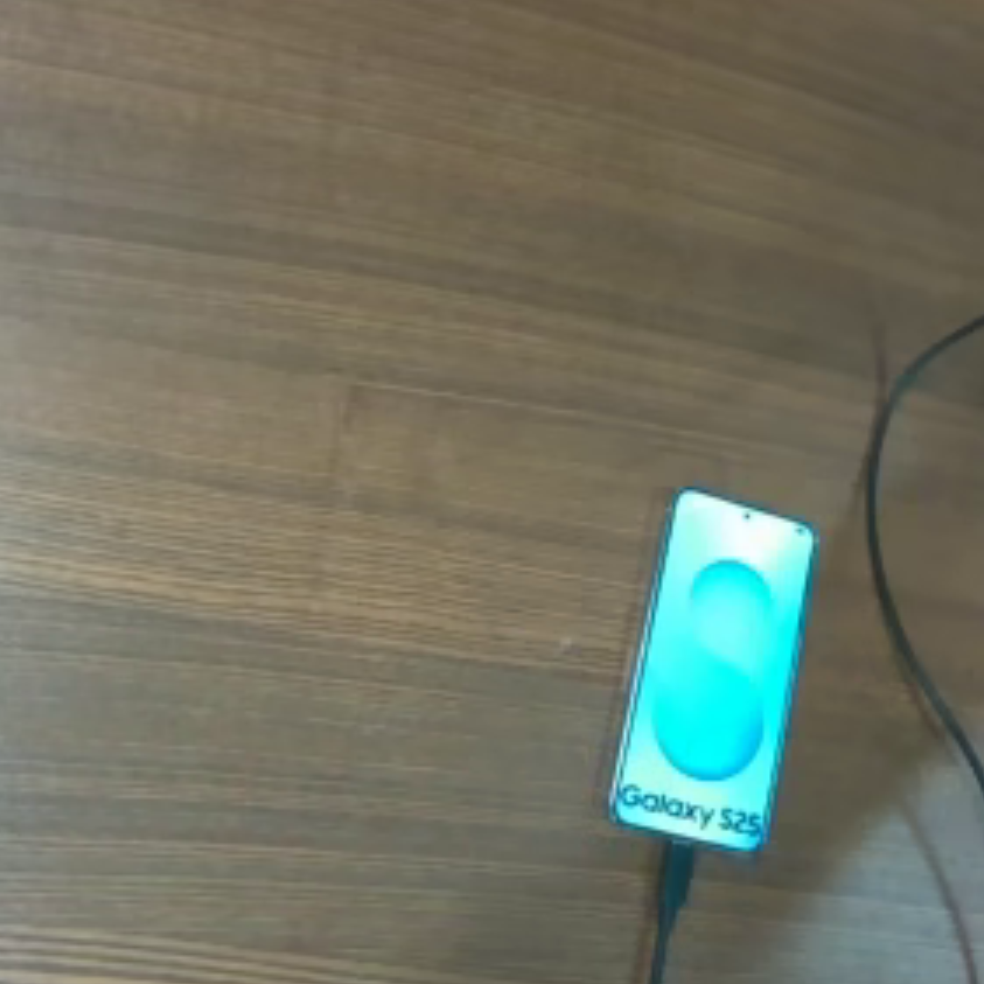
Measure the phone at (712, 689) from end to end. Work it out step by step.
Real size ~ 14.2 cm
Edges: (685, 837), (746, 510)
Size in pixels = sqrt((746 - 685)**2 + (837 - 510)**2) = 333 px
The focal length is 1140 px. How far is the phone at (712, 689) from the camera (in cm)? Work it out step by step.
Depth = focal length * real size / size in pixels = 1140 * 14.2 / 333 = 48.6 cm
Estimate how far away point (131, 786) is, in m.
0.419
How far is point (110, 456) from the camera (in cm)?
43.2
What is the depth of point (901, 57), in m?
0.560
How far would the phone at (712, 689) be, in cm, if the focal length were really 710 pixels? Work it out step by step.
Depth = focal length * real size / size in pixels = 710 * 14.2 / 333 = 30.3 cm
